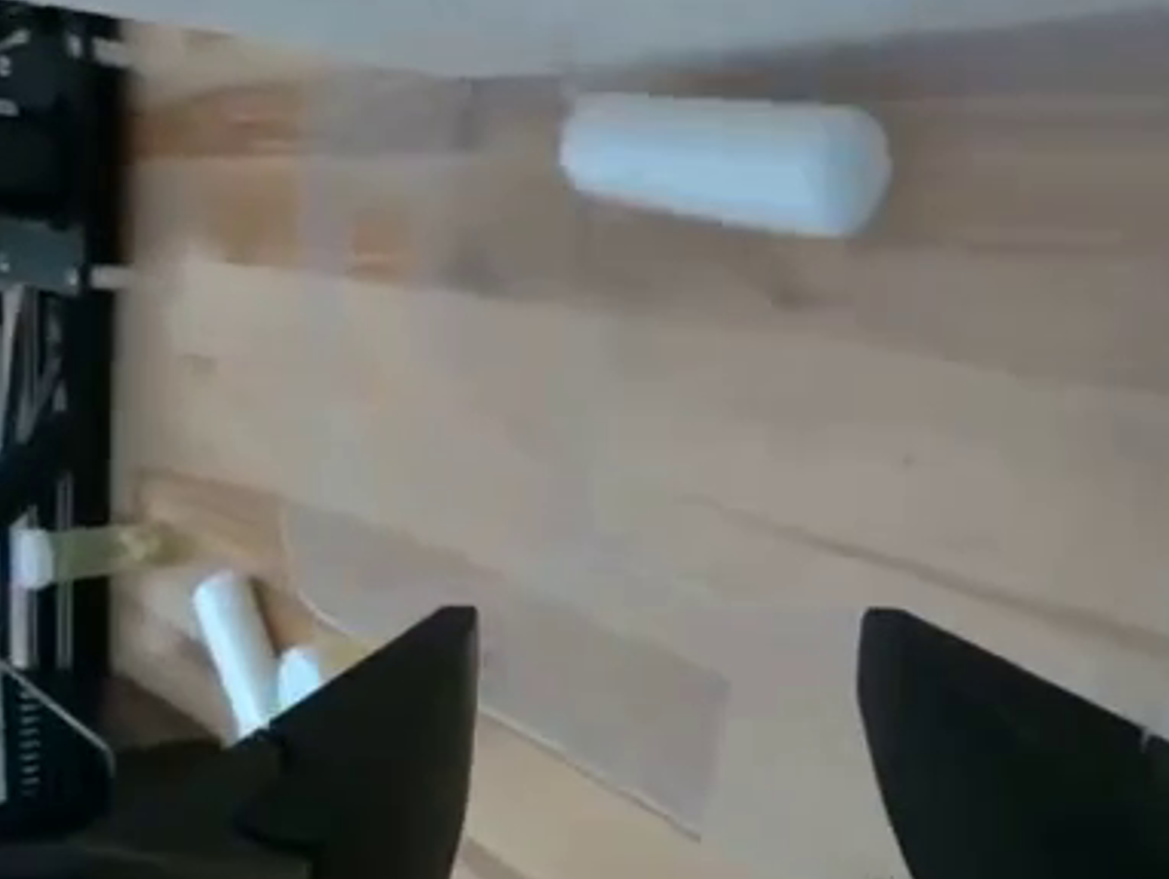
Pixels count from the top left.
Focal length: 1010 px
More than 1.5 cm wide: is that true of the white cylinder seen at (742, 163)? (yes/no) Yes
